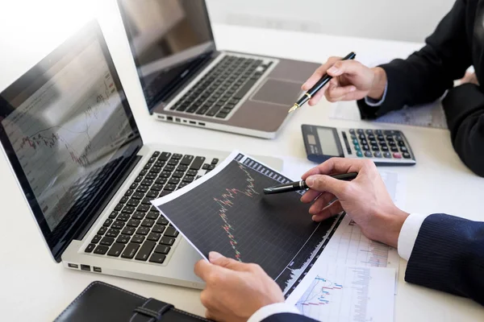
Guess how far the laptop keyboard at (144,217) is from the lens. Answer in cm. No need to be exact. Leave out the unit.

119

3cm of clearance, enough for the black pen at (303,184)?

yes

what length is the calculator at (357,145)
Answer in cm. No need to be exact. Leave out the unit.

18

